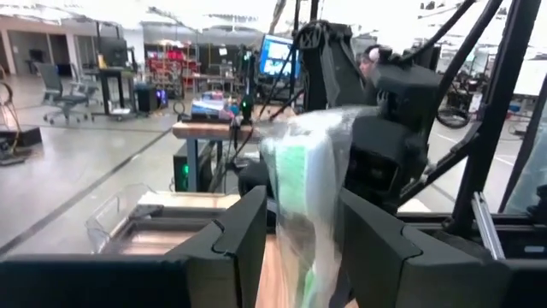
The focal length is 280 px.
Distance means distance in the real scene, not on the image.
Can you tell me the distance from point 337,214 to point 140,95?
6.109m

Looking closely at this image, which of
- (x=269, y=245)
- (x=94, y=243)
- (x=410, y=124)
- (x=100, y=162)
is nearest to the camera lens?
(x=410, y=124)

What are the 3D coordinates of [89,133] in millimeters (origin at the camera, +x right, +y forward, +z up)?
(-2976, 4386, 359)

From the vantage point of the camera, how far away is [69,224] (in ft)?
6.956

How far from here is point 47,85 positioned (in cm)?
486.7

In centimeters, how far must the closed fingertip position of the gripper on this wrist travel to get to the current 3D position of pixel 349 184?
12.6

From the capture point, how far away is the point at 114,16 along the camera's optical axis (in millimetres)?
4964

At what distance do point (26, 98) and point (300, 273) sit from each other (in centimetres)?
631.1

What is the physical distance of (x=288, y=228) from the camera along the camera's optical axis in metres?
0.100

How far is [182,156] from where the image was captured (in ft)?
6.798

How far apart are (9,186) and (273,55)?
9.249ft

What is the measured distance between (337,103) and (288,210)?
0.900 ft

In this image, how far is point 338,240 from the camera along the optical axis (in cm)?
9.8

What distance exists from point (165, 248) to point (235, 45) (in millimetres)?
5246

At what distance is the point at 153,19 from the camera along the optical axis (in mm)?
5101

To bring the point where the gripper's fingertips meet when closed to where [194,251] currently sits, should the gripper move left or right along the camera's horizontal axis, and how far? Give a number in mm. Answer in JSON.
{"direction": "left", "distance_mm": 28}

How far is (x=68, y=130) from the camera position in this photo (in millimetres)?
4443

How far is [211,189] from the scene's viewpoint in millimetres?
2171

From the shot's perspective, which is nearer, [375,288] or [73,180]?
[375,288]

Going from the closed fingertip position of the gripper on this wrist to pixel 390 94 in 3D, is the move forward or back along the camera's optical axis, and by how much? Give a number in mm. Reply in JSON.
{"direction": "forward", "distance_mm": 118}

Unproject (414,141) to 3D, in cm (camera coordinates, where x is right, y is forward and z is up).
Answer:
(10.1, 20.0, 1.1)

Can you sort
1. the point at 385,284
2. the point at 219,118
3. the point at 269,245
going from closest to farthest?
the point at 385,284 < the point at 269,245 < the point at 219,118

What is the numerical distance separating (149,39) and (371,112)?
596.5 centimetres

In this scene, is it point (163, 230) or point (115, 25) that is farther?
point (115, 25)

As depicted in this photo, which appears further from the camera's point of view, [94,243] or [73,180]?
[73,180]

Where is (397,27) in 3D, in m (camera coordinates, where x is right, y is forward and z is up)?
(2.073, 4.678, 2.189)

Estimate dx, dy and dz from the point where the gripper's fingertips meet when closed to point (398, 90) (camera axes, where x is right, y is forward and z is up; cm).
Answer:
(8.9, 11.3, 7.2)
